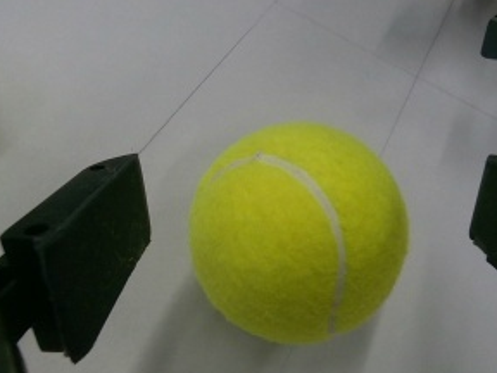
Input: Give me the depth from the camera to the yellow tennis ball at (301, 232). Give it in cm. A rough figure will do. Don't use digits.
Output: nine centimetres
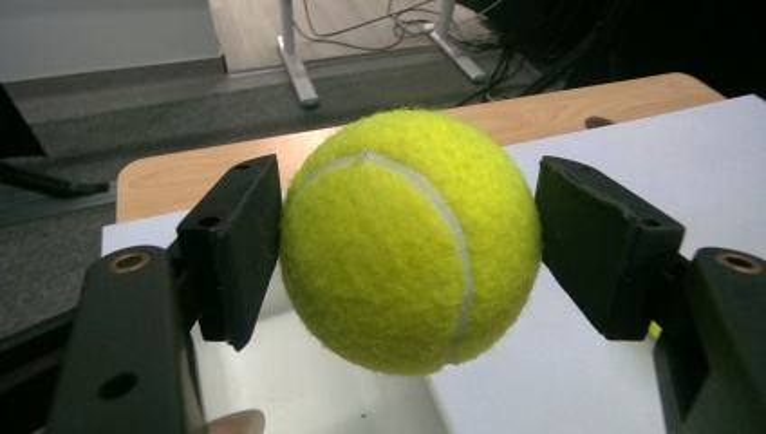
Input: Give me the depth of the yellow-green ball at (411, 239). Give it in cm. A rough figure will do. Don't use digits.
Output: eight centimetres
